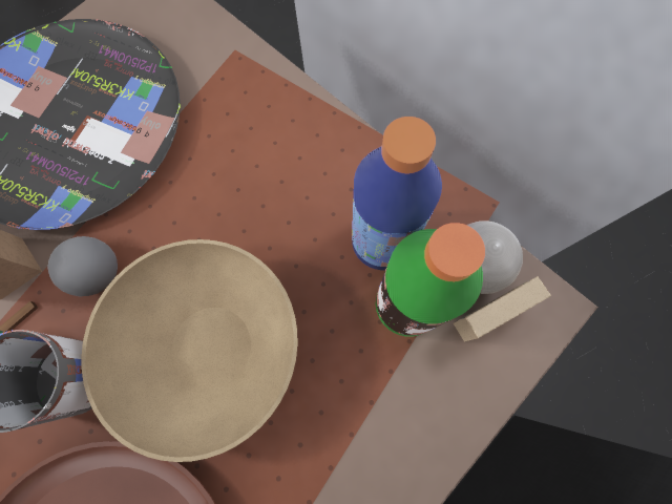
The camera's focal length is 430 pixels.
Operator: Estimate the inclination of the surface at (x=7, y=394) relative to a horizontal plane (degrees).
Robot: 88 deg
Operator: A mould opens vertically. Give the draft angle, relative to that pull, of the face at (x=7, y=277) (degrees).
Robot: 0 deg
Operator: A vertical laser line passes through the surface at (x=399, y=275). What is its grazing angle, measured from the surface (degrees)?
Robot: 26 deg
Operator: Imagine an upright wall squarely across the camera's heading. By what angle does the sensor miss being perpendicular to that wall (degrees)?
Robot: 16 deg
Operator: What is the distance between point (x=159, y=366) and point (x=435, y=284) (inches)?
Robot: 11.0 inches
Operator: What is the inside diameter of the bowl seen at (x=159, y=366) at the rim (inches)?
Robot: 6.7 inches
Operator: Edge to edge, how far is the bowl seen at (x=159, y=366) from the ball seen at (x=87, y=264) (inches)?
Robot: 1.2 inches
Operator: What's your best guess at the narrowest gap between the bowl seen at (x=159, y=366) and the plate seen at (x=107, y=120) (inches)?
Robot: 3.6 inches
